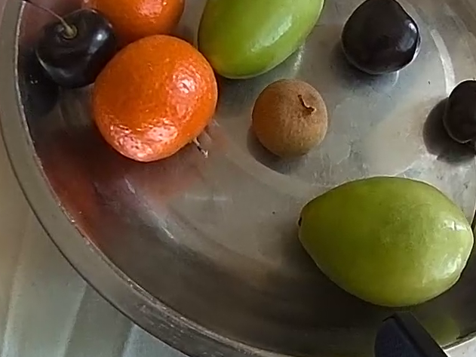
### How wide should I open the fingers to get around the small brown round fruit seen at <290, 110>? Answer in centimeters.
approx. 2.6 cm

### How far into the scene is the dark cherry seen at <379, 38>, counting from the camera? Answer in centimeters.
approx. 15.4 cm

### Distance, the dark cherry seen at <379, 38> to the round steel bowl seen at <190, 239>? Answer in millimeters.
approx. 100 mm

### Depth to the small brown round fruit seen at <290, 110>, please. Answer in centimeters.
approx. 14.7 cm

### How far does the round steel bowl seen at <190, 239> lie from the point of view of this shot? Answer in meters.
approx. 0.152 m

